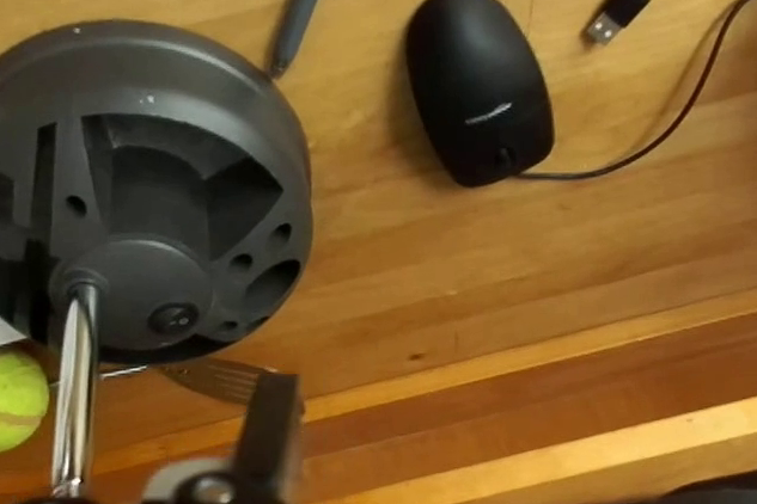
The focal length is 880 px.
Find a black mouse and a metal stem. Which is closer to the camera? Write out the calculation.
Black mouse: pixel (475, 72), depth ≈ 39.9 cm
Metal stem: pixel (81, 356), depth ≈ 34.3 cm
Compare the depths: 34.3 < 39.9
Closer to the camera: metal stem
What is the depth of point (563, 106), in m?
0.452
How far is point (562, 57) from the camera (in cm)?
43.1
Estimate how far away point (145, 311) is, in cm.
38.3
